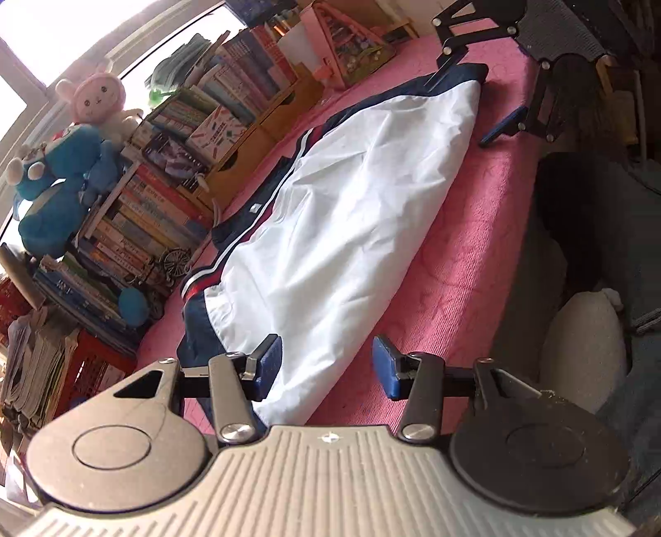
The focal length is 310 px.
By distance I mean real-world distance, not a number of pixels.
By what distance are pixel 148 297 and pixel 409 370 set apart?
23.46 inches

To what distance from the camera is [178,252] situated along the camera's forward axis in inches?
23.69

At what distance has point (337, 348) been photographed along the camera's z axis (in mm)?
170

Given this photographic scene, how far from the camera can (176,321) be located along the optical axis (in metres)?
0.47

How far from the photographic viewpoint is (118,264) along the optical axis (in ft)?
1.75

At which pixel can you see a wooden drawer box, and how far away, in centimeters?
(244,152), 64.8 centimeters

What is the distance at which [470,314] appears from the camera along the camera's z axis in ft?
0.52

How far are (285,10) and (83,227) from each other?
2.429ft

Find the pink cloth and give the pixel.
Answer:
(474, 247)

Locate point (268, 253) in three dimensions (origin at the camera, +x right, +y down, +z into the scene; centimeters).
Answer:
(-5.4, -1.2, 26.8)

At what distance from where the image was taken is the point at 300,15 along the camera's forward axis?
57.4 centimetres

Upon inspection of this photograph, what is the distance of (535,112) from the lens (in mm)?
186

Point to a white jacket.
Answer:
(351, 215)

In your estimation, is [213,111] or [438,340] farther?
[213,111]

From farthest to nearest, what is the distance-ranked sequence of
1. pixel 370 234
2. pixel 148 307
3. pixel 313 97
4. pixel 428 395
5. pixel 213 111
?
1. pixel 313 97
2. pixel 213 111
3. pixel 148 307
4. pixel 370 234
5. pixel 428 395

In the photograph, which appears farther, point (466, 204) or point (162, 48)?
point (162, 48)

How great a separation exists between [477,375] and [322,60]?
2.632 ft

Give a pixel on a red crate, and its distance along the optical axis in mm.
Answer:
(91, 367), 456 mm

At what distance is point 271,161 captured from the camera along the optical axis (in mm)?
629

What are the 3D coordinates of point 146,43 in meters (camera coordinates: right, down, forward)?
(-0.523, -0.639, 0.584)

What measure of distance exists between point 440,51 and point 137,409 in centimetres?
63.6
